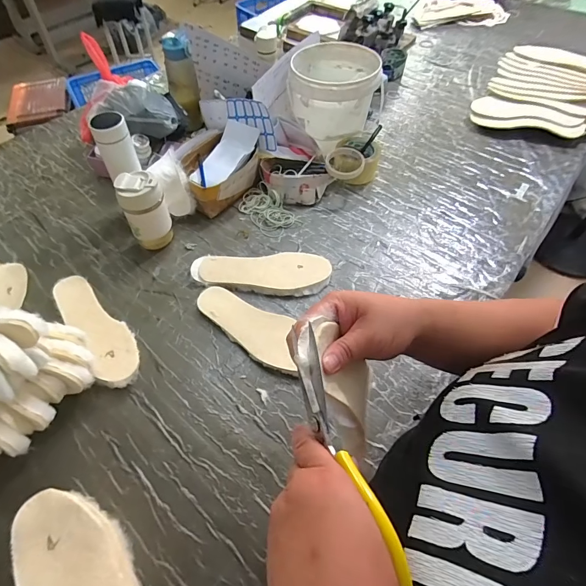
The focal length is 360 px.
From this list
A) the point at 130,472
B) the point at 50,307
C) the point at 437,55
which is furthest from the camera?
the point at 437,55

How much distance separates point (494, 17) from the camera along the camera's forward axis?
1328mm

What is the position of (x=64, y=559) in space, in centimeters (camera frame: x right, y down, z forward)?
(-25.0, 28.8, 38.8)

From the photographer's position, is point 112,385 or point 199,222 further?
point 199,222

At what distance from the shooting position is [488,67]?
3.762 feet

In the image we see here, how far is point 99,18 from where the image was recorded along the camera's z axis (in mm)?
1982

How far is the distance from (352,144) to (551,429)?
2.567 feet

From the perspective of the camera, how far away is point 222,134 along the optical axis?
2.696 ft

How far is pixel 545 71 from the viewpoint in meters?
1.051

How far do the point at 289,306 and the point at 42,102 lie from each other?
4.906ft

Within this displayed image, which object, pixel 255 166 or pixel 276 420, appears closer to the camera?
pixel 276 420

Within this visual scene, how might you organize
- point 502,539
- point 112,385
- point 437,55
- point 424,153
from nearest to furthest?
point 502,539
point 112,385
point 424,153
point 437,55

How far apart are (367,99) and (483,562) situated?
2.792 feet

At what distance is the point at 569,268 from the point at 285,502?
6.192ft

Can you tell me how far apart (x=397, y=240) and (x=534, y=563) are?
0.631 m

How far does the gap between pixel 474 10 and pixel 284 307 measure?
1.458 meters

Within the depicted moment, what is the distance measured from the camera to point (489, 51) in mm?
1215

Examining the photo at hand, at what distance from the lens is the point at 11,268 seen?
22.11 inches

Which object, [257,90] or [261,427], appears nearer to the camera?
[261,427]

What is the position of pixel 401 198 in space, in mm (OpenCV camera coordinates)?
(244, -220, 842)

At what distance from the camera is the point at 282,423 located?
1.831 feet

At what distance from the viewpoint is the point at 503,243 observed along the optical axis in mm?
764

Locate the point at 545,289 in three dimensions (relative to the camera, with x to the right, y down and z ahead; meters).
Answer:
(1.081, -0.022, 1.668)
